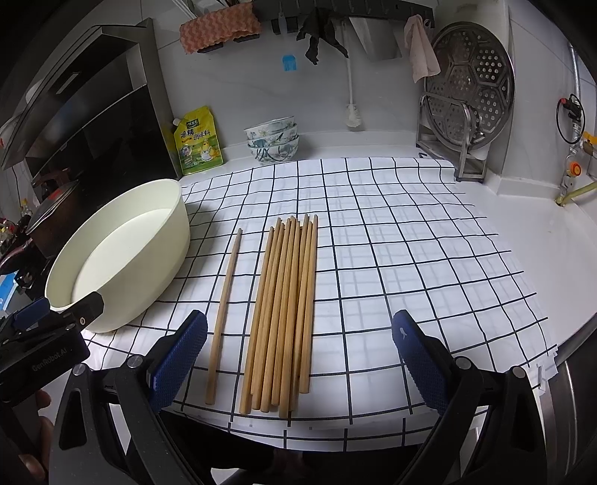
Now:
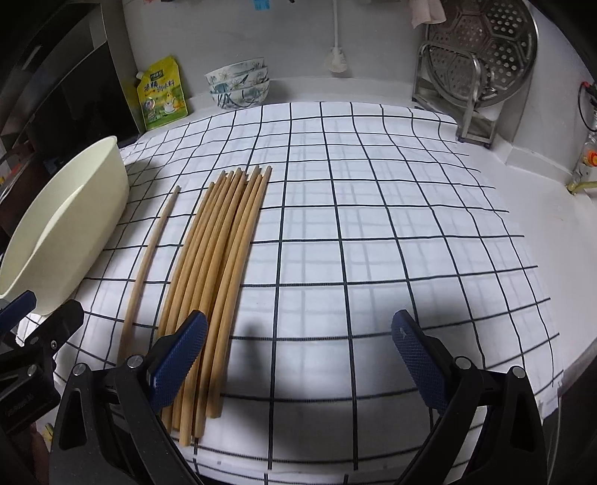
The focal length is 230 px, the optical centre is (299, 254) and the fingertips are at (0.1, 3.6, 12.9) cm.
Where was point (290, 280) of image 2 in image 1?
[348, 295]
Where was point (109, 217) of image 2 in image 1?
[182, 250]
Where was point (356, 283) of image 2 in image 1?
[392, 294]
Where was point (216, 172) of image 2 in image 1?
[272, 219]
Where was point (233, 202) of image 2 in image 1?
[295, 243]
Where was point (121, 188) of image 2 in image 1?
[187, 227]
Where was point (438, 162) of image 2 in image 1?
[441, 203]
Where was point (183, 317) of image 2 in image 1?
[275, 325]
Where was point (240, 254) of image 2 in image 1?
[309, 280]
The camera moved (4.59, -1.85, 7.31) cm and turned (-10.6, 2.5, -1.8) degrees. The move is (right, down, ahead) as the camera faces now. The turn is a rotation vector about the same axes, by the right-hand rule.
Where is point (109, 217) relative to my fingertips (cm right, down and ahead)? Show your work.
In image 1: (182, 250)
Lens distortion: too large to triangulate
Depth: about 18.8 cm
Right of the camera: about -21.2 cm
Down from the camera: about -4.1 cm
From the fingertips = (right, down, depth) - fingertips = (-21.2, -4.1, 18.8) - (0.1, 3.6, 12.9) = (-21.3, -7.7, 5.9) cm
If I closed now, would that point be between the fingertips? no
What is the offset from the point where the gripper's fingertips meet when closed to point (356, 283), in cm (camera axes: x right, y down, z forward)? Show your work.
In image 1: (392, 294)
Lens distortion: too large to triangulate
Depth: about 15.7 cm
Right of the camera = (x - centre x) * depth / focal length = (356 - 299) * 15.7 / 230 = 3.9 cm
Down from the camera = (y - centre y) * depth / focal length = (283 - 254) * 15.7 / 230 = 2.0 cm
From the fingertips = (right, down, depth) - fingertips = (3.9, 2.0, 15.7) - (0.1, 3.6, 12.9) = (3.8, -1.6, 2.8) cm
If I closed now, would that point be between the fingertips? no
